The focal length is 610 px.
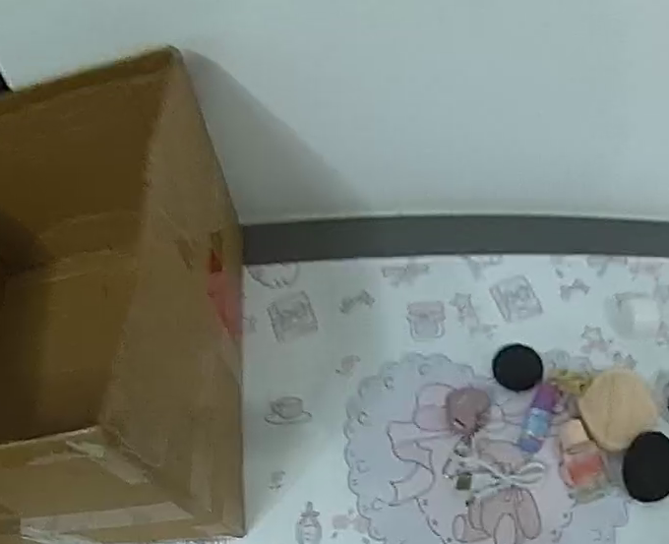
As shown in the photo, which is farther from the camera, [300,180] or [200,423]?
[300,180]

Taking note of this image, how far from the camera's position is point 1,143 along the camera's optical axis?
449 millimetres

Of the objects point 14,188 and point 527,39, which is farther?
point 14,188

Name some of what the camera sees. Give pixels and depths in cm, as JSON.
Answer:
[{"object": "open brown cardboard box", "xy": [39, 342], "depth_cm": 51.7}]

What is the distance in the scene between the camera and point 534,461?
414mm

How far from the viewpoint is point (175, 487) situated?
29.9cm

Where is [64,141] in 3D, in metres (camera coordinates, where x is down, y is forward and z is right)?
(-0.118, 0.461, -0.223)

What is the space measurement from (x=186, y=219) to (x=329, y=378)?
17.9 centimetres

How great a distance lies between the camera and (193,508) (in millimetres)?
327

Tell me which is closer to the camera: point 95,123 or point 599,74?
point 599,74

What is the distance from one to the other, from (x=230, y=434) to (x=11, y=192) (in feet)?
1.012

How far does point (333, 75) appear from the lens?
0.439 metres

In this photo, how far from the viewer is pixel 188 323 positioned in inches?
13.77

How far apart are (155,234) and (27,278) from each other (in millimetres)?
335

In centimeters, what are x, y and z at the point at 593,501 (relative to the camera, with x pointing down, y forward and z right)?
(16.3, 38.9, 19.0)

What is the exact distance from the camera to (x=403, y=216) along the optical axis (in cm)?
56.3

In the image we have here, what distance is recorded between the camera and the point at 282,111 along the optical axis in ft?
1.539

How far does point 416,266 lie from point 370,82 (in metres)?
0.170
